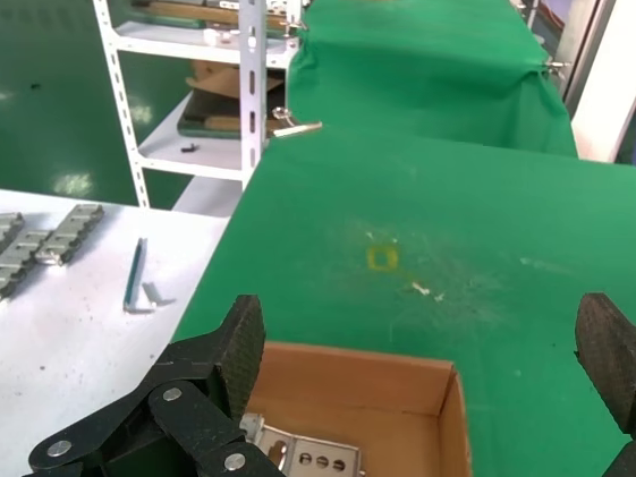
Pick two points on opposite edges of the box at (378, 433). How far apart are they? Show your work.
Physical size ≈ 14.4 cm
Edges: (265, 420), (469, 445)
Size in pixels = √((469 − 265)² + (445 − 420)²) = 206 px
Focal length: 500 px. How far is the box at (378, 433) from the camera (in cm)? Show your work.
Depth = focal length × physical size ÷ size in pixels = 500 × 14.4 ÷ 206 = 35.0 cm
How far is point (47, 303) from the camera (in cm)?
55.4
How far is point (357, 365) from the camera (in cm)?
34.2
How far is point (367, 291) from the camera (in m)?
0.47
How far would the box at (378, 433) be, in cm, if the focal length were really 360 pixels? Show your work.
Depth = focal length × physical size ÷ size in pixels = 360 × 14.4 ÷ 206 = 25.2 cm
